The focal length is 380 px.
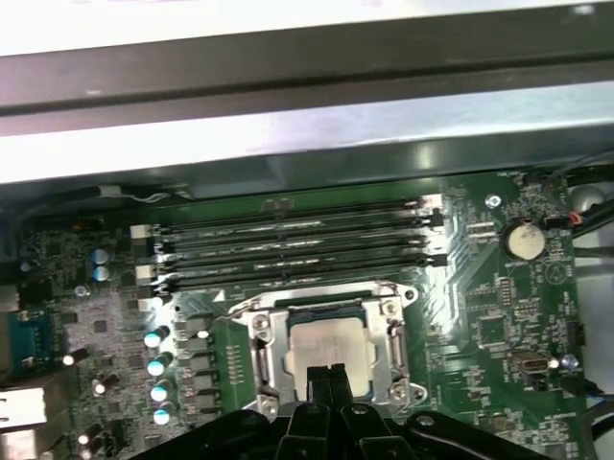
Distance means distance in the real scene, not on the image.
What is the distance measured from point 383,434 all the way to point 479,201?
0.15 metres

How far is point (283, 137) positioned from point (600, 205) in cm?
24.2

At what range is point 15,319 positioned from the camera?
19.3 centimetres

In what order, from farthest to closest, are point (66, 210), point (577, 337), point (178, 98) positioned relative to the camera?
point (577, 337), point (66, 210), point (178, 98)

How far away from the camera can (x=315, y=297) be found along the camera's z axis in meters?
0.20

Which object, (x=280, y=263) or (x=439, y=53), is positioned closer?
(x=439, y=53)

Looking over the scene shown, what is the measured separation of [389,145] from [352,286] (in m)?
0.15

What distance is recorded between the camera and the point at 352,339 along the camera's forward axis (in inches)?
7.89

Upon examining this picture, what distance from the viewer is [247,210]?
8.07 inches

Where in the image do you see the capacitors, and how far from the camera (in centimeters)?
(154, 364), 19.7 centimeters

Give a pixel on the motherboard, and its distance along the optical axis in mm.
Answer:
(499, 317), 211 mm

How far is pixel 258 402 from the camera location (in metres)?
0.20

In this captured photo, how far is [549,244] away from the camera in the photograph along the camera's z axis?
212mm

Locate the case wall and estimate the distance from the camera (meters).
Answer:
(289, 57), 0.056 meters

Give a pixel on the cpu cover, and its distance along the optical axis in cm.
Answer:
[273,335], 20.0 cm

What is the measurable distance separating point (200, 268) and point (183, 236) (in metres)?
0.02

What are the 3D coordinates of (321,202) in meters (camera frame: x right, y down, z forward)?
(0.009, -0.017, 0.206)

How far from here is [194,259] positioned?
0.20m

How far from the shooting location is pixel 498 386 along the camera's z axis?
21.2 cm

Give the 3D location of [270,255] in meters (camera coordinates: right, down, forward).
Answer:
(-0.019, 0.012, 0.205)

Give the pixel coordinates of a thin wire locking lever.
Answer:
(247, 306)
